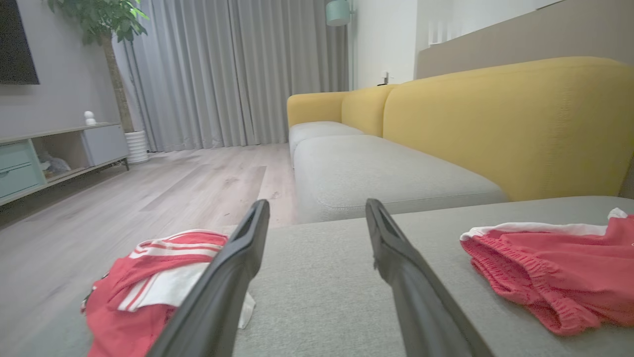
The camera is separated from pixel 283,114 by 12 feet.
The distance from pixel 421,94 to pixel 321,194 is 3 feet.
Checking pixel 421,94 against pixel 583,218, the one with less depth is pixel 583,218.
